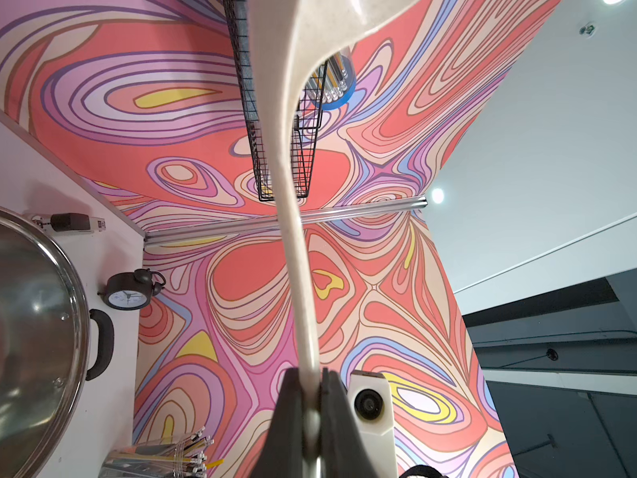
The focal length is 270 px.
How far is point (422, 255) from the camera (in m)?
0.933
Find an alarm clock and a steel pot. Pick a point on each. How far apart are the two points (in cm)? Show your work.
Alarm clock: at (128, 292), depth ≈ 57.7 cm
Steel pot: at (12, 317), depth ≈ 32.5 cm
Difference across the image ≈ 4.1 cm
Depth difference = 57.7 − 32.5 = 25.2 cm
Total distance = √(difference across the image² + depth difference²) = √(4.1² + 25.2²) = 25.5 cm
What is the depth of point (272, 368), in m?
0.750
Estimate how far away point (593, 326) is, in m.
1.954
